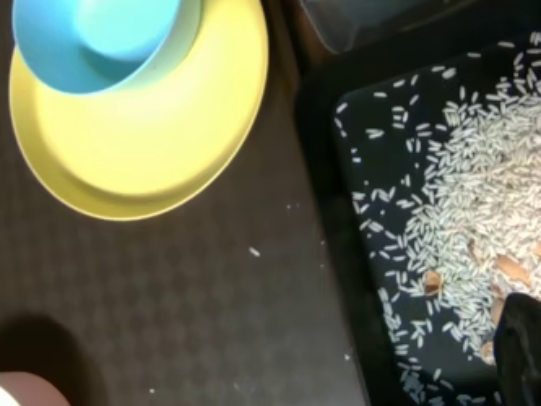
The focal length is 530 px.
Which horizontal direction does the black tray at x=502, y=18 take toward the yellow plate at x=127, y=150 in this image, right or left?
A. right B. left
B. left
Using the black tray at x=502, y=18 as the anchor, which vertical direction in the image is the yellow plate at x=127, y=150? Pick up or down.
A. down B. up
A. down
